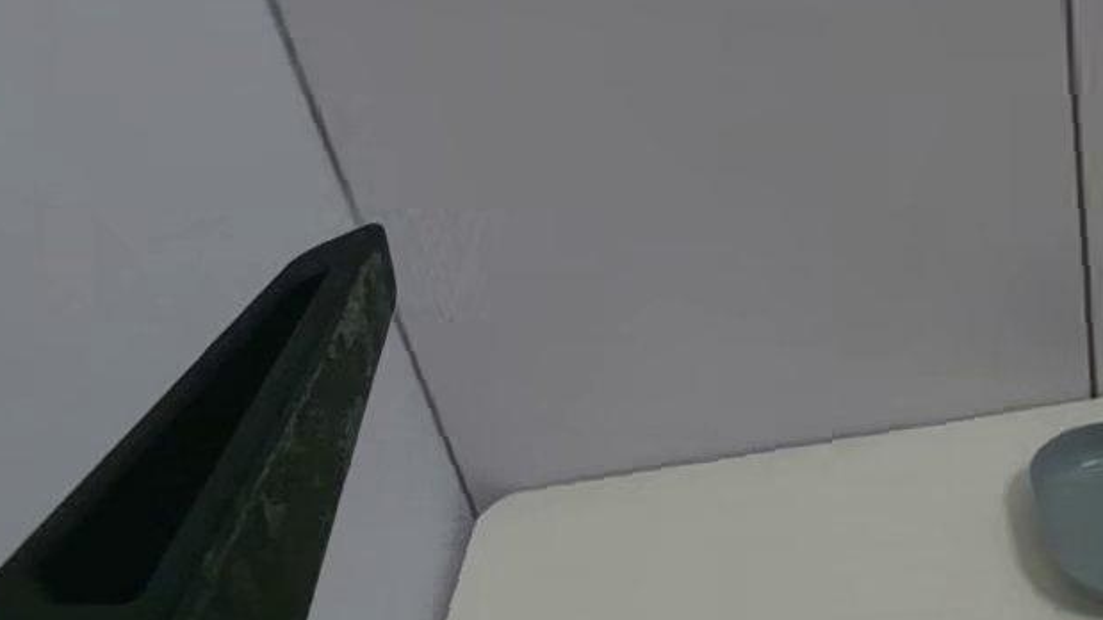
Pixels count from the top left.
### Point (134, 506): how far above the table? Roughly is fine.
about 39 cm

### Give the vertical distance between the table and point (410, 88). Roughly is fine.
about 28 cm

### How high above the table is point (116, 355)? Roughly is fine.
about 27 cm

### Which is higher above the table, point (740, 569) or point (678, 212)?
point (678, 212)

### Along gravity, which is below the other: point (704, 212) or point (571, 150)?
point (704, 212)

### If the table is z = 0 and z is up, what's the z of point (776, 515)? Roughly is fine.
about 0 cm

